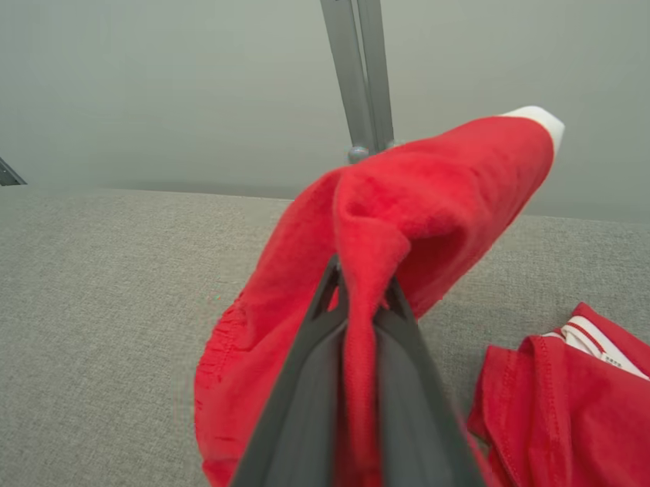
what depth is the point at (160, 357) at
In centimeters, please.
27.9 cm

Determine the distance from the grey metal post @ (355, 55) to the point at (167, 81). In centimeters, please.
30.6 cm

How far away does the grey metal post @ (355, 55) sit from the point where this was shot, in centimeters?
47.9 cm

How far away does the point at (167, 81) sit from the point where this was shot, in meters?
0.589 m

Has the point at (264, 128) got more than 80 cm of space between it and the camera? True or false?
false

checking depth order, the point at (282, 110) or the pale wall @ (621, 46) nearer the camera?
the pale wall @ (621, 46)

